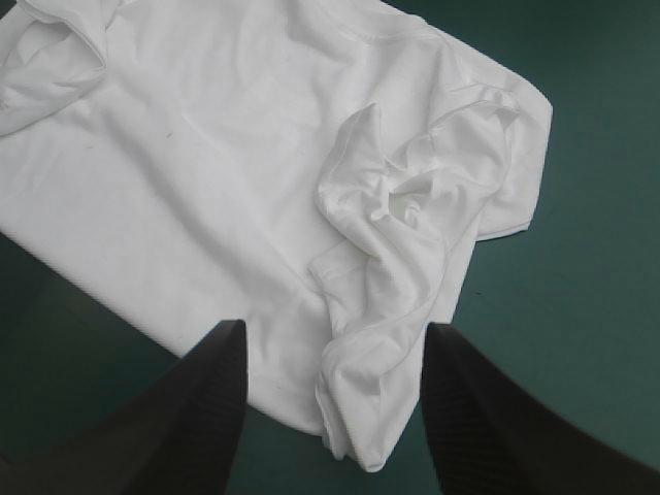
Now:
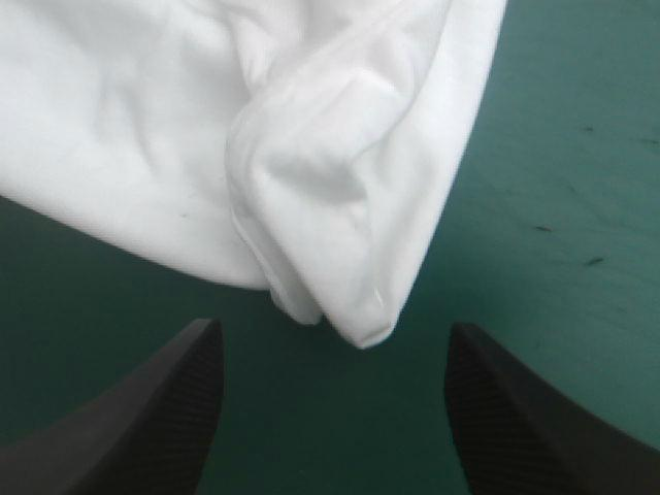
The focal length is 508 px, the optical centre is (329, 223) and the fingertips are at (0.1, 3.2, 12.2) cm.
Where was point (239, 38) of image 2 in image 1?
[331, 309]
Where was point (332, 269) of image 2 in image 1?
[360, 426]
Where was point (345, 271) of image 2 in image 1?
[365, 429]
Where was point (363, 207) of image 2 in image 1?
[378, 399]
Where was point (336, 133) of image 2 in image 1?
[374, 363]
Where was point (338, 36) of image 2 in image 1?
[379, 322]
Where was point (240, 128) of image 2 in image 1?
[330, 351]
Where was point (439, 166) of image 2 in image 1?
[413, 386]
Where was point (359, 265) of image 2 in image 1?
[372, 427]
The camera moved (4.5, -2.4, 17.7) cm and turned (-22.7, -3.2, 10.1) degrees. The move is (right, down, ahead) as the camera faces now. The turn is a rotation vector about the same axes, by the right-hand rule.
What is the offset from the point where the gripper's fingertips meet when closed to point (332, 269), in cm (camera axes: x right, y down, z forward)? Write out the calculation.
In image 1: (360, 426)
Lens distortion: small
With the camera's turn undone = (360, 426) rotated by (22.7, 3.2, -10.1) degrees = (401, 206)
Parallax in x = 401 − 332 = 69 px
Pixels from centre = 401 − 329 = 72 px
Depth = (focal length × move right − pixels from centre × move ahead) ÷ parallax = (508 × 4.5 − 72 × 17.7) ÷ 69 = (2286 − 1274.4) ÷ 69 = 1011.6 ÷ 69 = 14.7 cm
Right of the camera = (x − centre x) × depth ÷ focal length = (332 − 329) × 14.7 ÷ 508 = 0.1 cm
Down from the camera = (y − centre y) × depth ÷ focal length = (269 − 223) × 14.7 ÷ 508 = 1.3 cm
From the fingertips = (right, down, depth) − fingertips = (0.1, 1.3, 14.7) − (0.1, 3.2, 12.2) = (0.0, -1.9, 2.5) cm
Between the fingers? no
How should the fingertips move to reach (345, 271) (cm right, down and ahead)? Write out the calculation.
In image 1: (365, 429)
Lens distortion: small
With the camera's turn undone = (365, 429) rotated by (22.7, 3.2, -10.1) degrees = (407, 208)
Parallax in y = 208 − 271 = -63 px
Pixels from centre = 208 − 223 = -15 px
Depth = (focal length × move down − pixels from centre × move ahead) ÷ parallax = (508 × (-2.4) − (-15) × 17.7) ÷ (-63) = (-1219.2 − (-265.5)) ÷ (-63) = -953.7 ÷ (-63) = 15.1 cm
Right of the camera = (x − centre x) × depth ÷ focal length = (345 − 329) × 15.1 ÷ 508 = 0.5 cm
Down from the camera = (y − centre y) × depth ÷ focal length = (271 − 223) × 15.1 ÷ 508 = 1.4 cm
From the fingertips = (right, down, depth) − fingertips = (0.5, 1.4, 15.1) − (0.1, 3.2, 12.2) = (0.4, -1.8, 2.9) cm
Between the fingers? no
